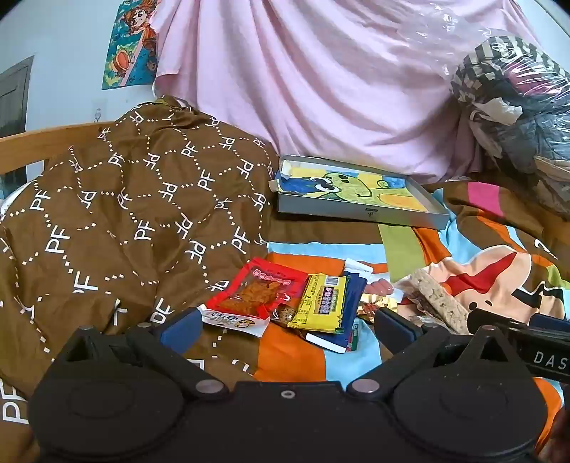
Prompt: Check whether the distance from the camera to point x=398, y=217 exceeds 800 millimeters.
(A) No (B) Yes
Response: (A)

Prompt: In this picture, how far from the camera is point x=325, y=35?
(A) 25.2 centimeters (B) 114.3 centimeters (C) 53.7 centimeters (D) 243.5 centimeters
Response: (C)

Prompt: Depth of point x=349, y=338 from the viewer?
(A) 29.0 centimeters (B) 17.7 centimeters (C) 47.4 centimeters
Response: (A)

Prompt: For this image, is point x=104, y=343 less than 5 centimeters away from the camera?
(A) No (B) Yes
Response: (A)

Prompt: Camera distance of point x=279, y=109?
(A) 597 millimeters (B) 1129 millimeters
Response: (A)

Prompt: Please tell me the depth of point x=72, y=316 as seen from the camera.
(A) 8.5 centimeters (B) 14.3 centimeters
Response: (B)

